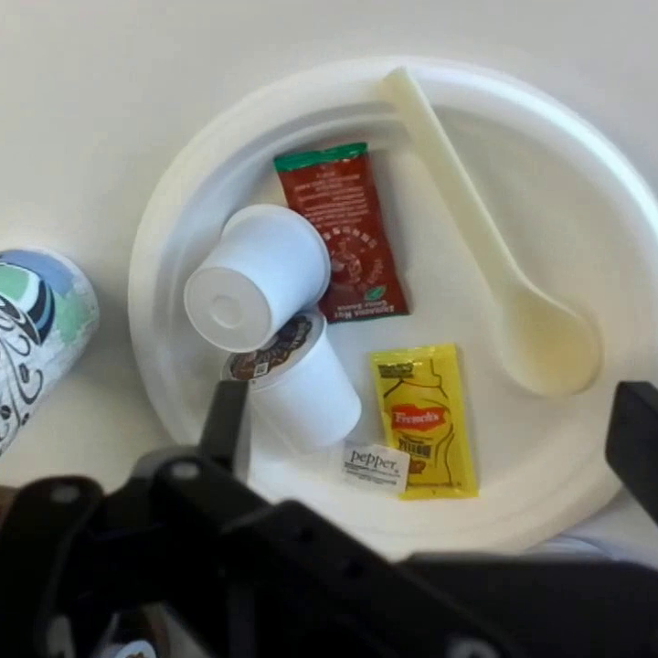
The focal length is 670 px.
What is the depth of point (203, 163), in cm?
26.5
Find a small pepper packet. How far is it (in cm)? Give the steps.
Pixel: (375, 467)
Opposite edges: (342, 457), (407, 476)
Apparent span = √((407 − 342)² + (476 − 457)²) = 68 px
Actual span ≈ 3.2 cm
Distance from the camera = focal length × actual span ÷ apparent span = 670 × 3.2 ÷ 68 = 31.5 cm
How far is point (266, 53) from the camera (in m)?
0.257
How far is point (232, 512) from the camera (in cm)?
10.0
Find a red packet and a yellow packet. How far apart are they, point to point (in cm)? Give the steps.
Red packet: at (349, 237), depth ≈ 27.3 cm
Yellow packet: at (426, 417), depth ≈ 30.5 cm
Offset across the image ≈ 8.6 cm
Depth offset = 30.5 − 27.3 = 3.2 cm
Distance = √(offset across the image² + depth offset²) = √(8.6² + 3.2²) = 9.2 cm
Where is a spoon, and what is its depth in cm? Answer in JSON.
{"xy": [480, 228], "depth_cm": 25.7}
